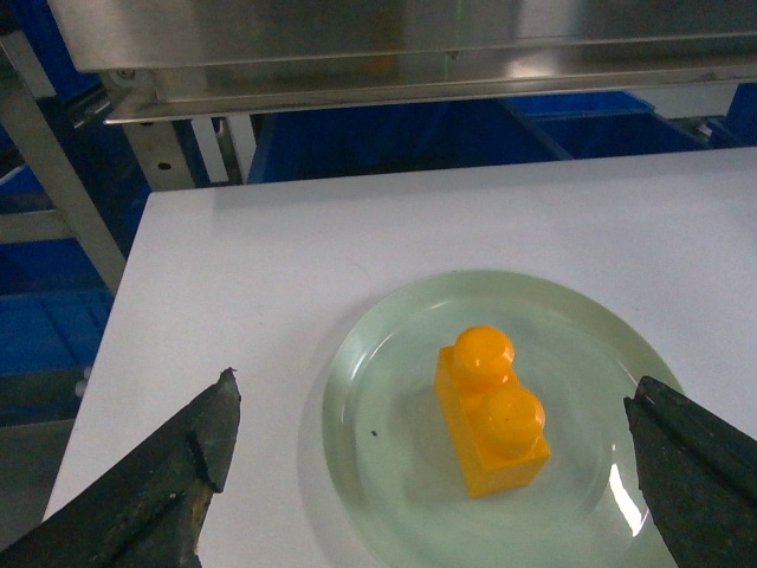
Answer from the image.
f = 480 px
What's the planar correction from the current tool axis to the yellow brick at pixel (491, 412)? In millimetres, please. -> right by 33 millimetres, then down by 68 millimetres
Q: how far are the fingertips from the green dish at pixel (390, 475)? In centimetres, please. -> around 14.4 centimetres
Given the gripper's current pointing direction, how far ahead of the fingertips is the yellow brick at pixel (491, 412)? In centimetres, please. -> around 6.6 centimetres
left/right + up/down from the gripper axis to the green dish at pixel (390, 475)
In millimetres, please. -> left by 7 millimetres, then down by 121 millimetres
